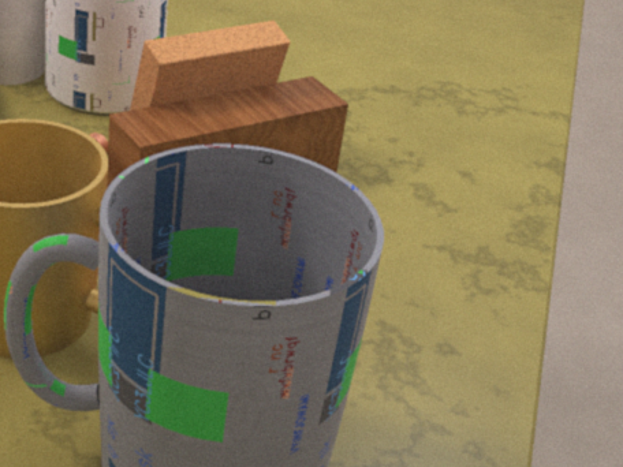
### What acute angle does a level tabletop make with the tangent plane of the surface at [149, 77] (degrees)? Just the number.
89

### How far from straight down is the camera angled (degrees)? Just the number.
56

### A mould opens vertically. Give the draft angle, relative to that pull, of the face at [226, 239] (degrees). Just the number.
2

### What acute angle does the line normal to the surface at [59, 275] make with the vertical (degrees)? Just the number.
87

